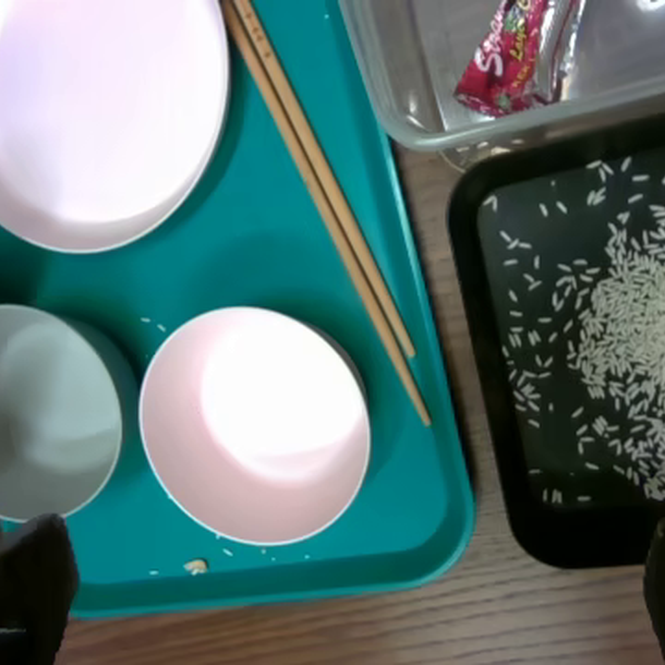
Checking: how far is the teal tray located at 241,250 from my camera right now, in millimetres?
Close to 324 mm.
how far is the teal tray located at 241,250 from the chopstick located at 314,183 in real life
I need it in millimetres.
It's about 55 mm.
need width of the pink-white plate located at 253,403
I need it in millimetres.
Around 125 mm, I'd say.
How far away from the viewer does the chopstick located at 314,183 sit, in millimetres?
The chopstick located at 314,183 sits about 304 mm away.
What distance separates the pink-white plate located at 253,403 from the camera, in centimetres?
That's 33.4 cm.
